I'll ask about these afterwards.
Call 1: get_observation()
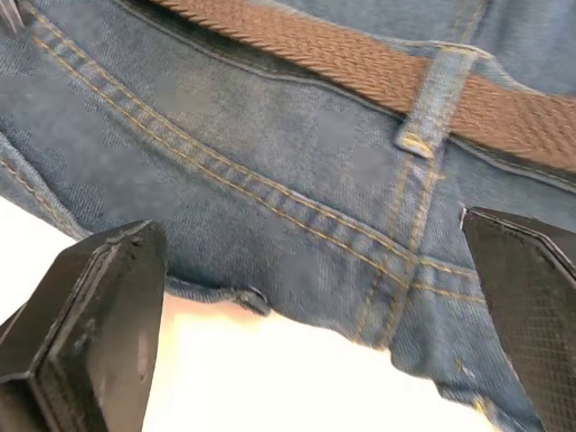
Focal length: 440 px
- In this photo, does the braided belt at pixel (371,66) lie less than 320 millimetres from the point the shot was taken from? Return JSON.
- {"answer": true}
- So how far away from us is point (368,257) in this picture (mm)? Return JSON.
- {"answer_mm": 125}
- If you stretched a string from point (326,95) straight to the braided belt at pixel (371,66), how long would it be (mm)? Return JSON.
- {"answer_mm": 18}
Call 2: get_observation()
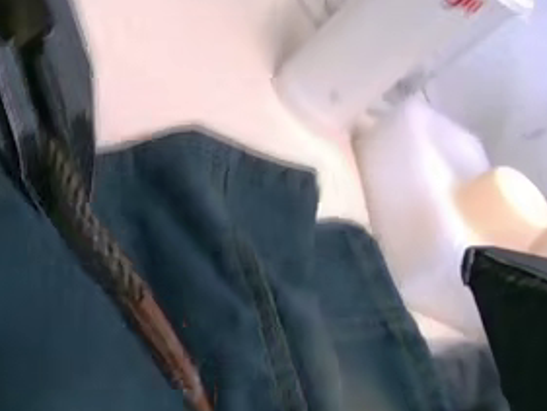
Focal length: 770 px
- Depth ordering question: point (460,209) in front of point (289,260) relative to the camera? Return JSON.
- {"answer": false}
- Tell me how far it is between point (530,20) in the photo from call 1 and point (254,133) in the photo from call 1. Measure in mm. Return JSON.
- {"answer_mm": 105}
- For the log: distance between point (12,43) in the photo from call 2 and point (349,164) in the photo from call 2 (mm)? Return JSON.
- {"answer_mm": 408}
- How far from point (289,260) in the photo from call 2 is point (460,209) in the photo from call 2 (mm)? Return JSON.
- {"answer_mm": 159}
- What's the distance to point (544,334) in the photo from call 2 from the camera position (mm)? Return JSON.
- {"answer_mm": 90}
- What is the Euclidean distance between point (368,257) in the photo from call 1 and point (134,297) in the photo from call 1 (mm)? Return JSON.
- {"answer_mm": 69}
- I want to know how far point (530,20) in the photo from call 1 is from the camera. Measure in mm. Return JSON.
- {"answer_mm": 150}
